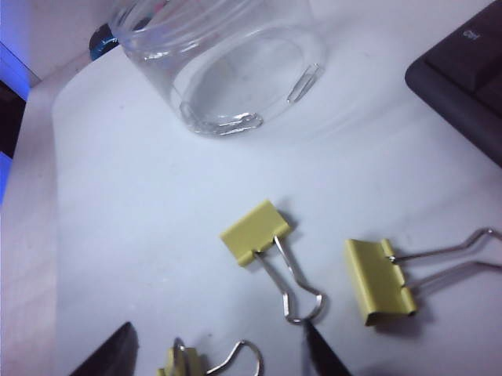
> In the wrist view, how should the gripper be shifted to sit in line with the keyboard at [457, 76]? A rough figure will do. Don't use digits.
eighty-three millimetres right / forty-seven millimetres up
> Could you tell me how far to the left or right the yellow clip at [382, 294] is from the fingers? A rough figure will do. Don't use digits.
forty-seven millimetres right
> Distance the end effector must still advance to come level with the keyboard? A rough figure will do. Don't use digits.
seventy-five millimetres
